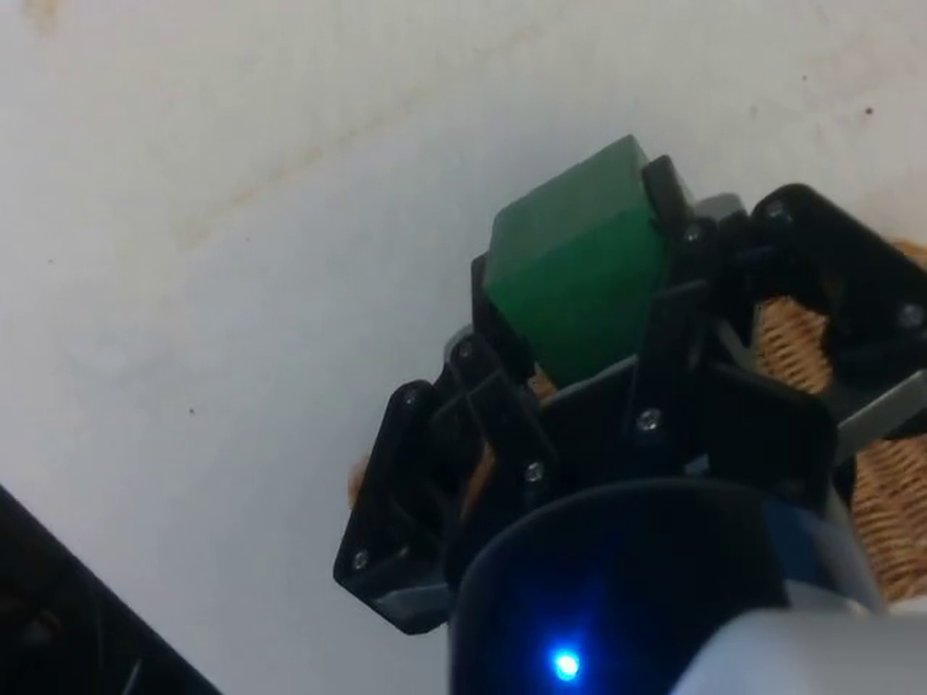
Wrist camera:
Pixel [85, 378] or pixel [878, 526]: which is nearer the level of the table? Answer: pixel [85, 378]
